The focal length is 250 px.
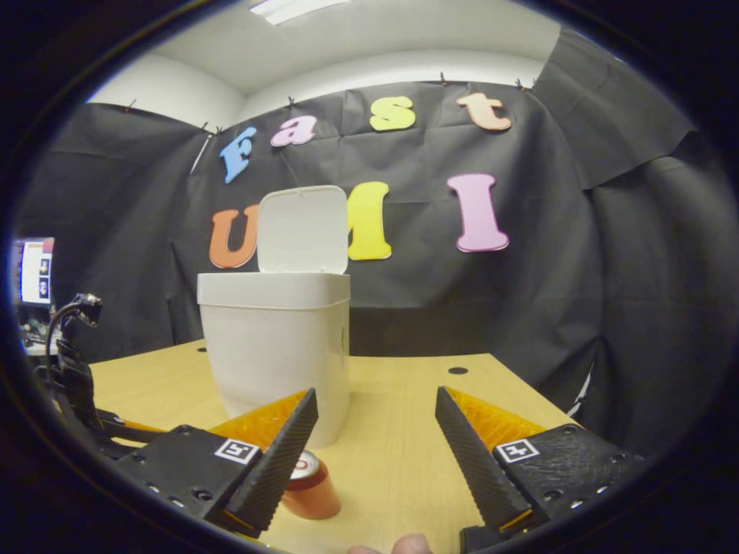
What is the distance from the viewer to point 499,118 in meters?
0.66

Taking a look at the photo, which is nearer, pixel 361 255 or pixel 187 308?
pixel 361 255

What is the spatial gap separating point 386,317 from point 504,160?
73.2 cm

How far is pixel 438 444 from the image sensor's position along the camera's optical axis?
28.2 cm

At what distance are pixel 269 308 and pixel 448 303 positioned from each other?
22.85 inches

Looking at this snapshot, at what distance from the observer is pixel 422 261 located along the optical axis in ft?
2.43

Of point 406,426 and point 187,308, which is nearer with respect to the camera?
point 406,426

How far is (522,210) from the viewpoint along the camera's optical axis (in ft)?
2.13

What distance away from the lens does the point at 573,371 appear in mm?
583

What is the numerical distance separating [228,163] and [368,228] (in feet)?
3.08

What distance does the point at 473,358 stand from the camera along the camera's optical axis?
0.66 metres

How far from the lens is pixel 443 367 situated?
62.5cm

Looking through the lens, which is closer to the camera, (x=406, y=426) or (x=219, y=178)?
(x=406, y=426)

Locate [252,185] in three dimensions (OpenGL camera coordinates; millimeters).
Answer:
(-531, 470, -948)

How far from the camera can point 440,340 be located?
0.73 m

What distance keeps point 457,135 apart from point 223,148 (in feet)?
4.10

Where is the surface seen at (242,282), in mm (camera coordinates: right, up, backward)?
(-153, -7, -267)
